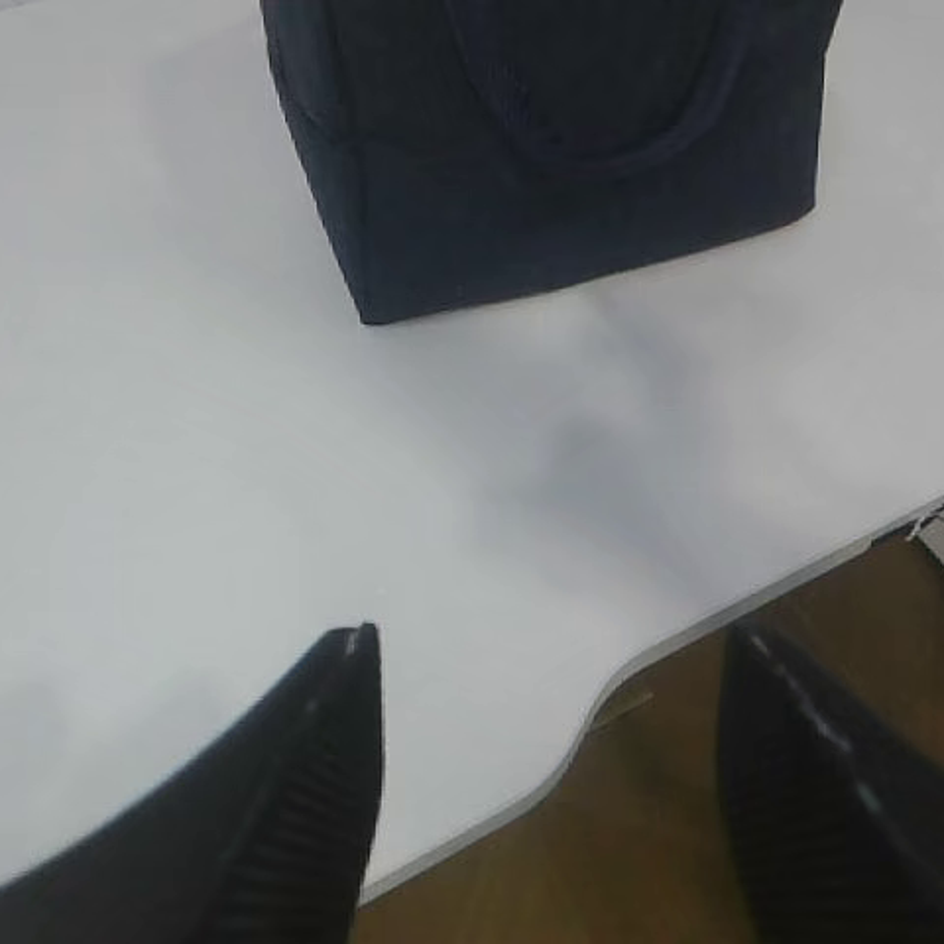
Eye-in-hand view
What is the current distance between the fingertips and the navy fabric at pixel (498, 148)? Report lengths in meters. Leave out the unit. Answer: 0.318
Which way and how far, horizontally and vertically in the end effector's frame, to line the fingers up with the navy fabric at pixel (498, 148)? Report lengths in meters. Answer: left by 0.020; up by 0.048
